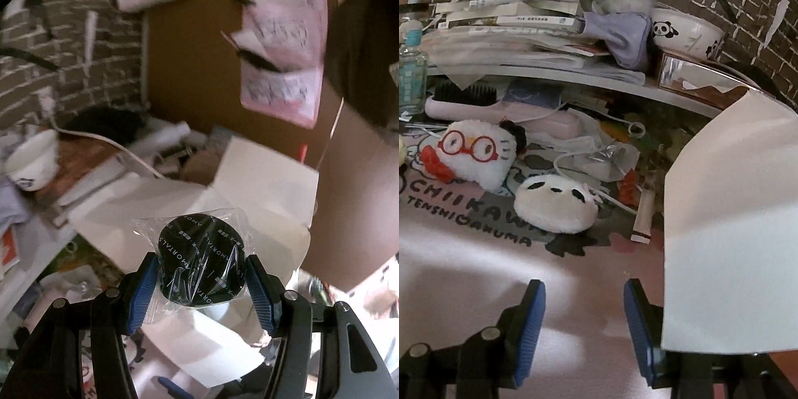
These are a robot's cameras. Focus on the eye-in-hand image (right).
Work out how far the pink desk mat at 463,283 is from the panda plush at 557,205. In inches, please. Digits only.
3.0
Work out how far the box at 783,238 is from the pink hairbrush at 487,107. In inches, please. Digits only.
11.1
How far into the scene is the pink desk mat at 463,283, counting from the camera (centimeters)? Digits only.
12.8
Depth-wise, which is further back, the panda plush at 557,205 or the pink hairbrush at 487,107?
pink hairbrush
